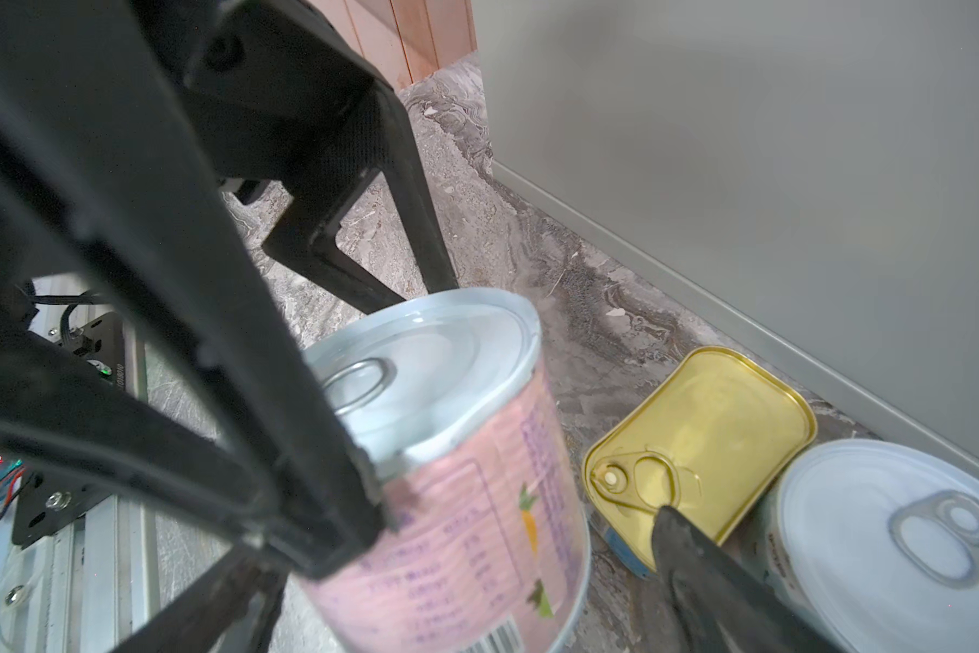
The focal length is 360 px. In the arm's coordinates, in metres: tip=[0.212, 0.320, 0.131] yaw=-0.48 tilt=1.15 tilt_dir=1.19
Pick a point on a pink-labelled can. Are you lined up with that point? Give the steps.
Pink-labelled can: pixel (458, 452)
Spot straight below the gripper: (465, 527)
Gap right in the picture ~ 0.009 m
Gap up in the picture ~ 0.000 m
Picture right, in the arm's axes = (cos(yaw), sin(yaw)) = (cos(-0.48), sin(-0.48)) = (0.887, -0.462)
Picture up, in the arm's axes = (-sin(yaw), cos(yaw)) = (0.462, 0.887)
Move = gap right * picture right + gap up * picture up = 0.009 * (0.887, -0.462) + 0.000 * (0.462, 0.887) = (0.008, -0.004) m
New position = tip + move = (0.212, 0.320) + (0.008, -0.004) = (0.220, 0.316) m
Distance to move = sqrt(0.008**2 + (-0.004)**2) = 0.009 m
Lined up (within 0.02 m)? 0.009 < 0.02, so yes
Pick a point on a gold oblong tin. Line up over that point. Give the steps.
Gold oblong tin: pixel (702, 441)
Spot straight below the gripper: (465, 527)
Gap right in the picture ~ 0.092 m
Gap up in the picture ~ 0.040 m
Picture right, in the arm's axes = (cos(yaw), sin(yaw)) = (cos(-0.48), sin(-0.48)) = (0.887, -0.462)
Picture up, in the arm's axes = (-sin(yaw), cos(yaw)) = (0.462, 0.887)
Move = gap right * picture right + gap up * picture up = 0.092 * (0.887, -0.462) + 0.040 * (0.462, 0.887) = (0.100, -0.007) m
New position = tip + move = (0.212, 0.320) + (0.100, -0.007) = (0.312, 0.313) m
Distance to move = sqrt(0.100**2 + (-0.007)**2) = 0.100 m
Lined up before the move (within 0.02 m)? 0.100 >= 0.02, so no
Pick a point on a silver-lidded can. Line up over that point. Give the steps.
Silver-lidded can: pixel (899, 537)
Spot straight below the gripper: (465, 527)
Gap right in the picture ~ 0.135 m
Gap up in the picture ~ 0.003 m
Picture right, in the arm's axes = (cos(yaw), sin(yaw)) = (cos(-0.48), sin(-0.48)) = (0.887, -0.462)
Picture up, in the arm's axes = (-sin(yaw), cos(yaw)) = (0.462, 0.887)
Move = gap right * picture right + gap up * picture up = 0.135 * (0.887, -0.462) + 0.003 * (0.462, 0.887) = (0.121, -0.060) m
New position = tip + move = (0.212, 0.320) + (0.121, -0.060) = (0.333, 0.260) m
Distance to move = sqrt(0.121**2 + (-0.060)**2) = 0.135 m
Lined up before the move (within 0.02 m)? 0.135 >= 0.02, so no
